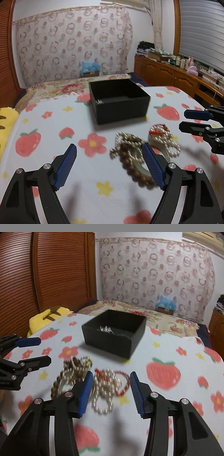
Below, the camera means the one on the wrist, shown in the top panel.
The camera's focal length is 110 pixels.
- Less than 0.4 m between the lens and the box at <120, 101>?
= yes
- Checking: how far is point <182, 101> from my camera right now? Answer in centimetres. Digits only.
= 34.6
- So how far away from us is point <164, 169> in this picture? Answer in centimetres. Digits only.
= 6.8
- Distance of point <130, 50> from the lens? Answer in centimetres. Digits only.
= 197.5
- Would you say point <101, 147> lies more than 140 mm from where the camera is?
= yes
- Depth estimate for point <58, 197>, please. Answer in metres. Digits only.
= 0.105
